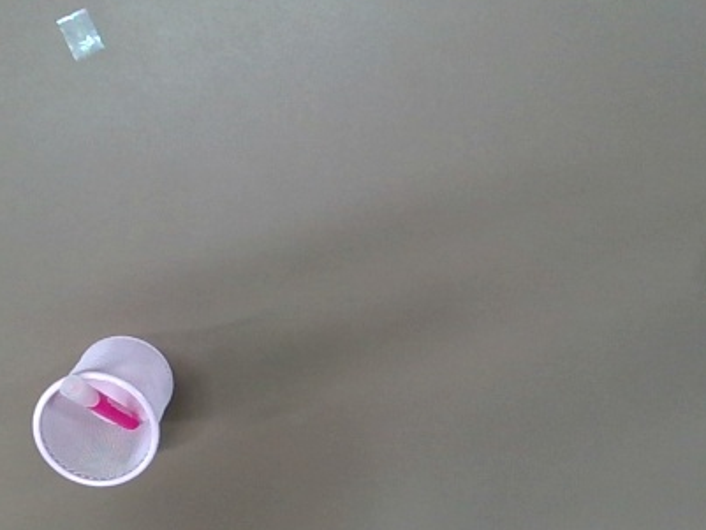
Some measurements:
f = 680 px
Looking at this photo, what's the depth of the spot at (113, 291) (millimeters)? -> The depth is 544 millimeters.
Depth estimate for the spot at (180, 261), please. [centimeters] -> Approximately 54.5 centimeters.
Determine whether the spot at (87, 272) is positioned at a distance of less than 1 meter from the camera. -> Yes.
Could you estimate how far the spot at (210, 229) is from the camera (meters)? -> The spot at (210, 229) sits about 0.541 meters away.
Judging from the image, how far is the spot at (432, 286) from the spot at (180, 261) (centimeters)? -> 20.7 centimeters or so.
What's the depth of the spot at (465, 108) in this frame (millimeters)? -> It's about 541 millimeters away.
